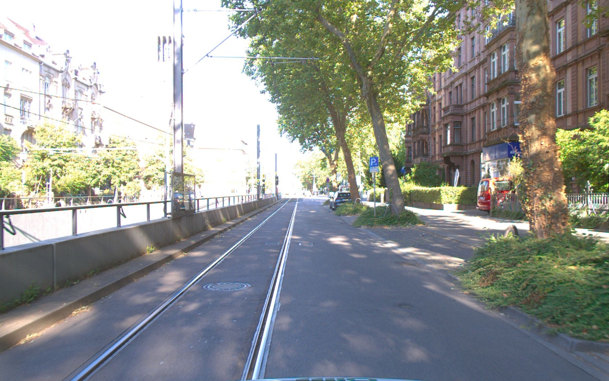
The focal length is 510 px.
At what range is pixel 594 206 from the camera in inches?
703

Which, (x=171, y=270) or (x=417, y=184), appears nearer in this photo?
(x=171, y=270)

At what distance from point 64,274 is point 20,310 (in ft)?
5.07

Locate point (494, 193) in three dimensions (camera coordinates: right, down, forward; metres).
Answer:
(9.77, 0.29, 27.13)

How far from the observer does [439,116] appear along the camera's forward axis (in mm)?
59293

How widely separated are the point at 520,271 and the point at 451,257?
466 centimetres

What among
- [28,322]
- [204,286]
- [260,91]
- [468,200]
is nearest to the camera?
[28,322]

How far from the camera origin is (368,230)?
2052cm

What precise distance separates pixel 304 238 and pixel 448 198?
21980 millimetres

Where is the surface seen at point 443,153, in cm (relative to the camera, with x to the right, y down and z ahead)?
(1371, -329, 5247)

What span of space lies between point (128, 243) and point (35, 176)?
44.9m

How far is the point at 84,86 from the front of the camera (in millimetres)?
72363

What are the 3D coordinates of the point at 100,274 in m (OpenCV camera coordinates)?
(-3.43, 1.36, 8.39)

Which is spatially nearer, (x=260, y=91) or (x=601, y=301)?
(x=601, y=301)

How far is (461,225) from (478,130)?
28.2 m

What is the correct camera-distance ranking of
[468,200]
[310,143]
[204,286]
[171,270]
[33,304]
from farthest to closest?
[310,143], [468,200], [171,270], [204,286], [33,304]

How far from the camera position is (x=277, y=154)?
7910cm

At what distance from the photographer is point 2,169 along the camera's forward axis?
2081 inches

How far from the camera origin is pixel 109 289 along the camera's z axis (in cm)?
760

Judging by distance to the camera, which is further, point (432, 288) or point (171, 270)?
point (171, 270)

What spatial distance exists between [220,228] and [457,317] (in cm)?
1378

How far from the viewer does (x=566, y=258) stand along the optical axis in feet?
22.4

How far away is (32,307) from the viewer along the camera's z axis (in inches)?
241
